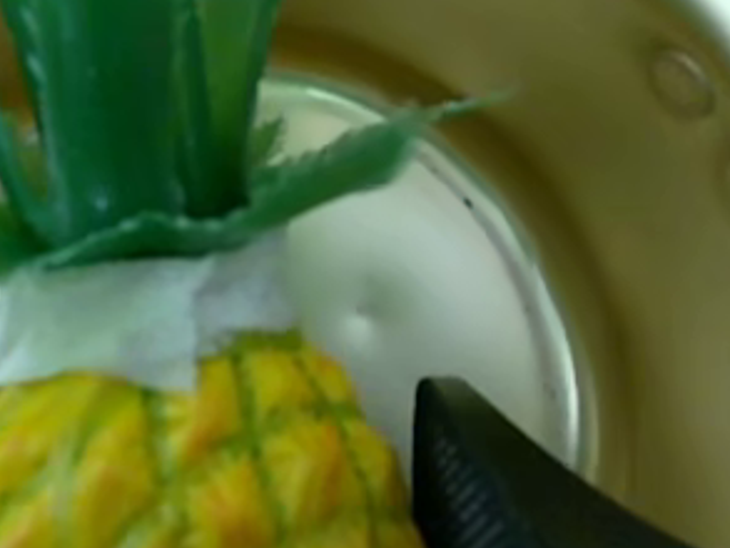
1. Judge whether the point at (222, 437) lies more than 17 cm away from the camera. (yes/no)
No
2. closer one? the point at (113, 439) / the point at (497, 352)
point at (113, 439)
3. Work out how far the point at (676, 402) is from the camera's viewpoint. In cm, please. A rough figure will do.
14
4. depth from camera for the point at (519, 240)
In cm, please. A rough figure will do.
16
5. What's the camera depth reading for the point at (377, 13) (cm)? A rough figure will do.
15
6. Estimate how far from the lens the point at (138, 374) is. In cm, please. A rough figure will do.
9
7. What's the distance between the point at (113, 439) and the point at (222, 437) (cm)? A rough figure will do.
1
